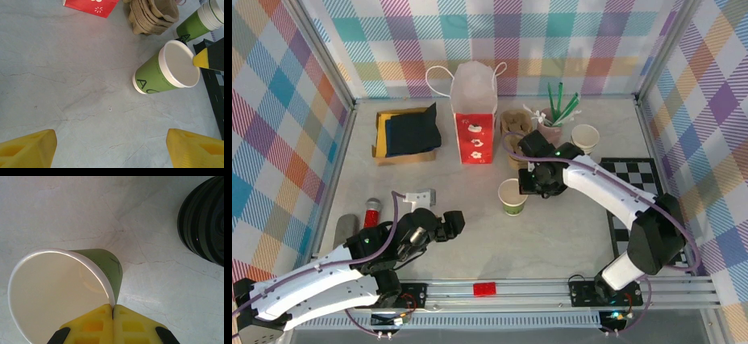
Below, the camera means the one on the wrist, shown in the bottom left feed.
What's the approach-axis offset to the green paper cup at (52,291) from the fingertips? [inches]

About 1.8 in, forward only.

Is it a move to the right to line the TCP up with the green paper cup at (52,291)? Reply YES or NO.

NO

